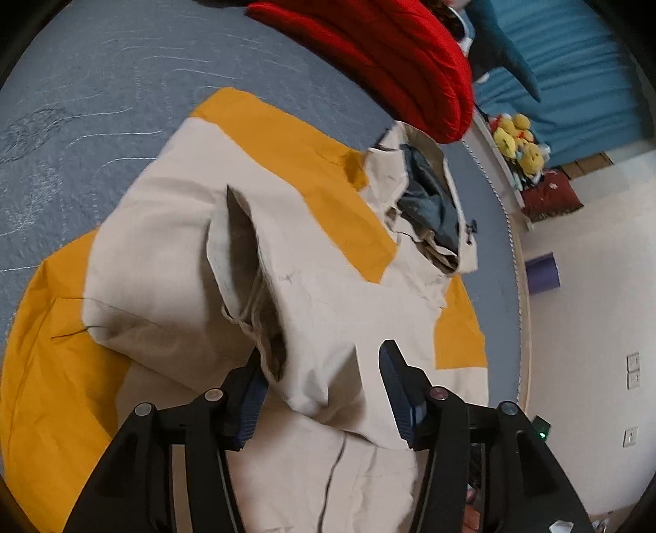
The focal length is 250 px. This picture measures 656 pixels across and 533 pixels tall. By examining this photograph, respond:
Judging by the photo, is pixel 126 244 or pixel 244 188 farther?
pixel 244 188

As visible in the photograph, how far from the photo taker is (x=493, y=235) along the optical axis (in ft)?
2.554

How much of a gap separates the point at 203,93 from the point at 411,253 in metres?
0.343

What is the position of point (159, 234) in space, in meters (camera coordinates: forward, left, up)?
(0.137, 0.109, 0.029)

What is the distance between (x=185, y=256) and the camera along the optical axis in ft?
0.480

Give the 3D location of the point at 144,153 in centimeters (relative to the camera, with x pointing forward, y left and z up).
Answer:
(16.3, 16.4, 11.3)

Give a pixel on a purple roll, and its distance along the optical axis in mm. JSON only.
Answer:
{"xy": [543, 273], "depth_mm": 990}

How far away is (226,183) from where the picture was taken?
17.0 cm

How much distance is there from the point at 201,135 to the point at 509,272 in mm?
1098

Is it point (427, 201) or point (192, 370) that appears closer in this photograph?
point (192, 370)

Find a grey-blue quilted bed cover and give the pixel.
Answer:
(103, 82)

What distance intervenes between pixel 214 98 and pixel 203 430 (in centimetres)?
28.2

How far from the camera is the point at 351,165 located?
0.967ft

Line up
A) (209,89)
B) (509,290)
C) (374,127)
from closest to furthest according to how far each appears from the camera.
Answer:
(209,89)
(374,127)
(509,290)

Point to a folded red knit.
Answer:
(394,58)

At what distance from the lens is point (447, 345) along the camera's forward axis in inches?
13.19

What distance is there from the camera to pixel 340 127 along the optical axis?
0.353 metres

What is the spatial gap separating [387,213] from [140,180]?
0.273 m

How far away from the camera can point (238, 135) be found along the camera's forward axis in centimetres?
20.8

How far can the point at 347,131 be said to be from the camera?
1.189 feet
